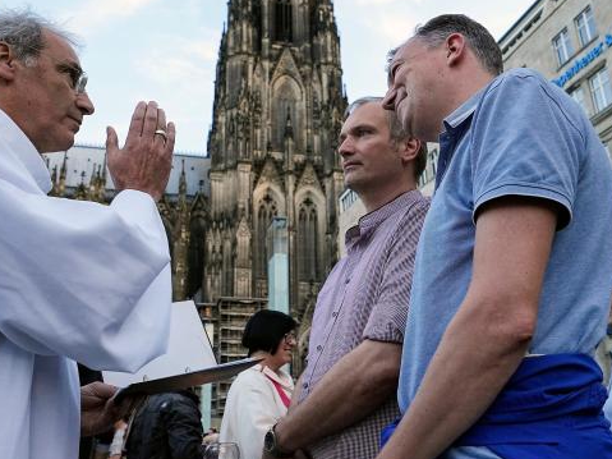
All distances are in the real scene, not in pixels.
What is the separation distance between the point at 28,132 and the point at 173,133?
0.44 meters

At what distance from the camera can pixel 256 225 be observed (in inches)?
1216

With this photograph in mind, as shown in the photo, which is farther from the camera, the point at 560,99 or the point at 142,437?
the point at 142,437

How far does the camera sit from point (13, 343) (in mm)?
1340

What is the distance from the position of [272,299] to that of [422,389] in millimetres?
26598

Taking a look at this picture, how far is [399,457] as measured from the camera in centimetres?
123

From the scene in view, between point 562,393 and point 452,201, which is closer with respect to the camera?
point 562,393

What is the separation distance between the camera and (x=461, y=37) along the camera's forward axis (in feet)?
5.65

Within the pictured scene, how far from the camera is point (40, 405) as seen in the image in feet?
4.65

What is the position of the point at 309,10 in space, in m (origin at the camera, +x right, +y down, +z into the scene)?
(0.20, -13.91, 37.84)

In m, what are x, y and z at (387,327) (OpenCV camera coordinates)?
(0.21, 0.26, 1.66)

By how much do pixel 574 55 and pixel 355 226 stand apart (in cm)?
1870

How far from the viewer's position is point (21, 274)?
1.24 metres

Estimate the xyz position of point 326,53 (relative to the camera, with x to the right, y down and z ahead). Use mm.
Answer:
(1174, -10525, 35671)

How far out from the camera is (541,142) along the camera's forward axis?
4.09ft

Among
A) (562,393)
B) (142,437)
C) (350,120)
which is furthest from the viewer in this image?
(142,437)

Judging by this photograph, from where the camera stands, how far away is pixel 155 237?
1419 millimetres

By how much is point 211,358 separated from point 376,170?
9.25 ft

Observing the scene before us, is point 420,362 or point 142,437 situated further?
point 142,437

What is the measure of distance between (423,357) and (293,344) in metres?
3.06

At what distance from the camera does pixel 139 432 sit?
3.85m

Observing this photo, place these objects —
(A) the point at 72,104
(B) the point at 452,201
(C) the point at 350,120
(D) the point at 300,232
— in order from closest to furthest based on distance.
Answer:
(B) the point at 452,201
(A) the point at 72,104
(C) the point at 350,120
(D) the point at 300,232

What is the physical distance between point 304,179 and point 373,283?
30.1m
